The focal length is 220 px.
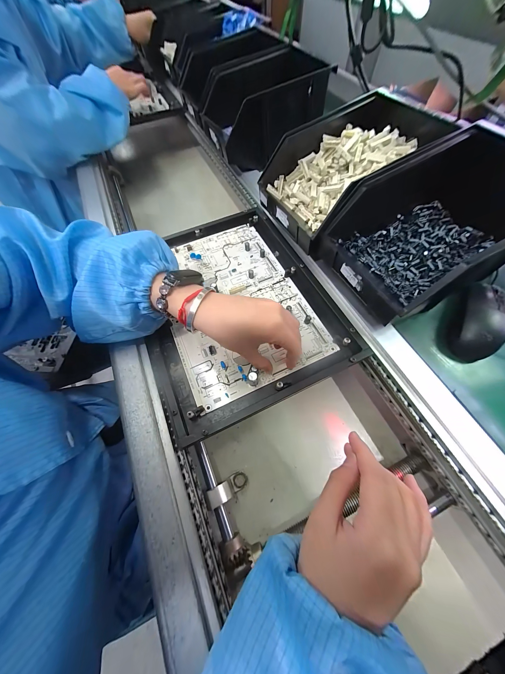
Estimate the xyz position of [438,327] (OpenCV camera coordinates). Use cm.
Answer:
(25.2, -1.3, 29.7)

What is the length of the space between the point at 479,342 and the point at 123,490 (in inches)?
19.91

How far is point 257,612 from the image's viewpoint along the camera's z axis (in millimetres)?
140

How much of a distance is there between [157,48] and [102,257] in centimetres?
98.9

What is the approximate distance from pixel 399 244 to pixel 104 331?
1.405ft

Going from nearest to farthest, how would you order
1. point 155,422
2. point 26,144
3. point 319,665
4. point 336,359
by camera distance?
point 319,665 < point 155,422 < point 336,359 < point 26,144

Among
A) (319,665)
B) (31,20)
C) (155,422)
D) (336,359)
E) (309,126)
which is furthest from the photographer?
(31,20)

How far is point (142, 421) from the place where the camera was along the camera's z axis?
250mm

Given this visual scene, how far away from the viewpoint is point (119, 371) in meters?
0.278

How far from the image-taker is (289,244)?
0.380 m

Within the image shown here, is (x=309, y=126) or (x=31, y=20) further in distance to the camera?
(x=31, y=20)

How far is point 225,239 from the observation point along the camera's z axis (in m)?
0.396

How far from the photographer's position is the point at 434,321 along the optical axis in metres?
0.299

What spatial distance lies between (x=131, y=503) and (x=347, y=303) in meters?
0.422

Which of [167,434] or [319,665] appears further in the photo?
[167,434]

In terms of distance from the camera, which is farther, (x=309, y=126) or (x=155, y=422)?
(x=309, y=126)

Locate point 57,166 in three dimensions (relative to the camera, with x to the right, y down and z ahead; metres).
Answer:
(-0.453, -0.397, 0.511)

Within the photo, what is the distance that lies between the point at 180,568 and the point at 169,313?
0.772 feet

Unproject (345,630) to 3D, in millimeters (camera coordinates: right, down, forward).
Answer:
(48, 152, 114)

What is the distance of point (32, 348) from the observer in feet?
1.298

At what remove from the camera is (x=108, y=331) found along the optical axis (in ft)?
0.841

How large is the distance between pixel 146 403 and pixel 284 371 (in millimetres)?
172

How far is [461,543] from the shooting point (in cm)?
28.3
